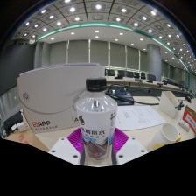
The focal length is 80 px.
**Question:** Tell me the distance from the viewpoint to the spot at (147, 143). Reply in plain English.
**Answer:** Its depth is about 0.18 meters.

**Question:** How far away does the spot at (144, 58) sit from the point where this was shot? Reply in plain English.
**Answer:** It's 4.79 meters away.

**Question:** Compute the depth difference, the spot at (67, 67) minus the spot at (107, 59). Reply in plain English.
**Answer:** Roughly -4.42 meters.

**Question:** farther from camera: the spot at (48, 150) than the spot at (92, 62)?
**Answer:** Nope

